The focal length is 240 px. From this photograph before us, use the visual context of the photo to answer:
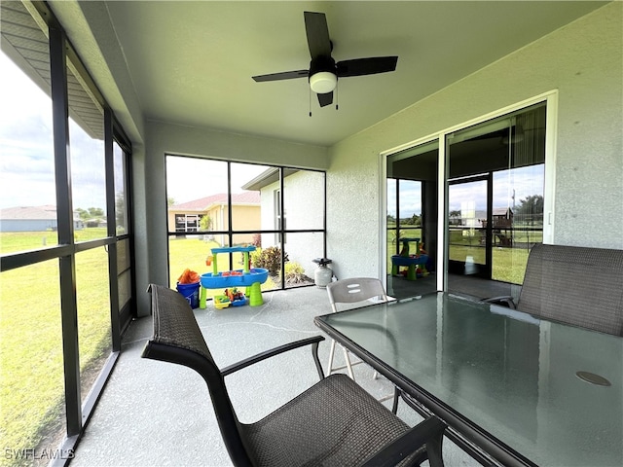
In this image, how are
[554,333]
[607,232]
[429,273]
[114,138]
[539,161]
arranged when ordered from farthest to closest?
1. [429,273]
2. [114,138]
3. [539,161]
4. [607,232]
5. [554,333]

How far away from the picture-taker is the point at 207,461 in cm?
129

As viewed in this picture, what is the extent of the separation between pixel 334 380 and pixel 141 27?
2.93 metres

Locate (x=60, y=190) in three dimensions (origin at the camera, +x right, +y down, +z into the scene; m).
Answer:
(-1.48, -0.26, 1.40)

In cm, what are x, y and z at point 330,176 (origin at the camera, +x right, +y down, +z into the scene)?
(40, -121, 501)

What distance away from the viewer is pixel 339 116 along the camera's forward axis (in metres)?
3.52

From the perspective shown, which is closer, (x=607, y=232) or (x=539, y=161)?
(x=607, y=232)

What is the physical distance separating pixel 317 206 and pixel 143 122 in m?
3.40

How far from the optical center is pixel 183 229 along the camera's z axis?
3.89 metres

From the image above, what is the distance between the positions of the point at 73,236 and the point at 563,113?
3.76 metres

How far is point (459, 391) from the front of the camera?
2.79ft

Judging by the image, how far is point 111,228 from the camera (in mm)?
2312

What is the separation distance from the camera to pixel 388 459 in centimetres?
60

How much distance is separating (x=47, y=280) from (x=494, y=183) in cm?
413

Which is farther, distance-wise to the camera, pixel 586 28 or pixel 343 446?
pixel 586 28

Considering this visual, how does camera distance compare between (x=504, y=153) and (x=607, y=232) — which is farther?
(x=504, y=153)

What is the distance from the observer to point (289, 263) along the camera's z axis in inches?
223

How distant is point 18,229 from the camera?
1.10 metres

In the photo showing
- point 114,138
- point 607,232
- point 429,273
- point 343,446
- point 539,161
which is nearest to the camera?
point 343,446

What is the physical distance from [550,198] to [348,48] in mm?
2270

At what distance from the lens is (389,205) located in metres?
3.90

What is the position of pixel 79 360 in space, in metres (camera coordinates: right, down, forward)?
(-1.47, 0.80, 1.50)

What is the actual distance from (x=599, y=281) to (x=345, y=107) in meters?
3.00
